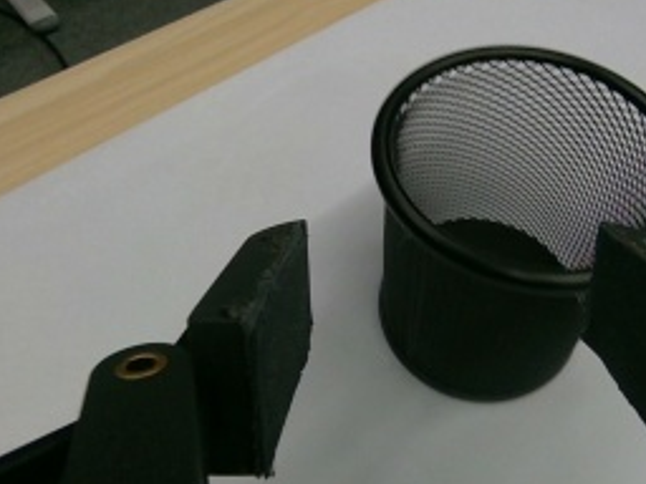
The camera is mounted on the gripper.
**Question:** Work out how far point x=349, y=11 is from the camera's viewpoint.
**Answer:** 15.1 in.

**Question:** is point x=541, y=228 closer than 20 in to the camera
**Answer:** Yes.

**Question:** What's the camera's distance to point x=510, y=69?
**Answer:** 6.8 in.

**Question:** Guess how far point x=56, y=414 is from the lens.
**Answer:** 8.9 in.

